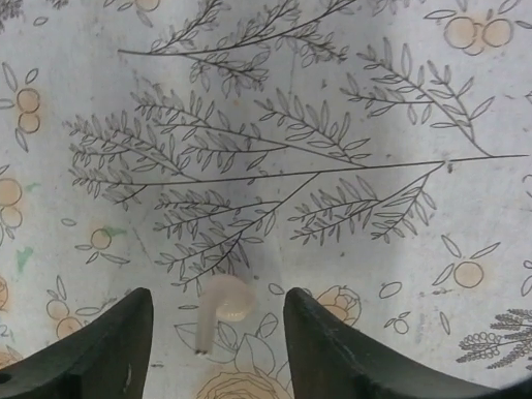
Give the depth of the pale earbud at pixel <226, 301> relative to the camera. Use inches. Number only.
7

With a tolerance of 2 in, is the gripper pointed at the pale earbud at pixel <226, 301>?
Yes.

